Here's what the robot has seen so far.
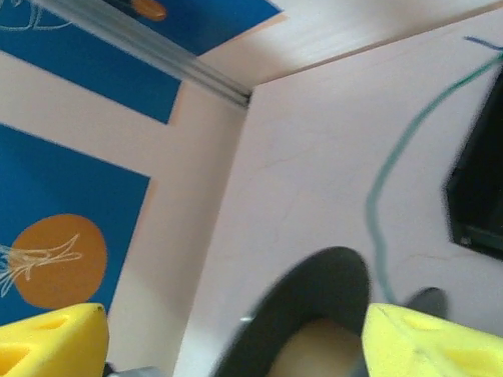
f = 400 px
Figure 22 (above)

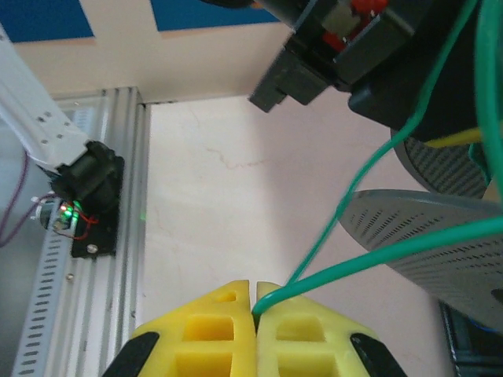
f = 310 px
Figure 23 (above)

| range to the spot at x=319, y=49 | 8.6 cm |
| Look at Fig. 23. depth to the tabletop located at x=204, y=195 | 55.2 cm |
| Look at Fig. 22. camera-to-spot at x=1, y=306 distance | 60.1 cm |
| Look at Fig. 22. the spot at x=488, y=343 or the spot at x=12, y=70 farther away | the spot at x=12, y=70 |
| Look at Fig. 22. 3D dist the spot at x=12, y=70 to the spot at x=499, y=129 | 66.5 cm |
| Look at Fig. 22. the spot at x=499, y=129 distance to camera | 35.3 cm |
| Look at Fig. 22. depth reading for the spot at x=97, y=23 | 66.7 cm |
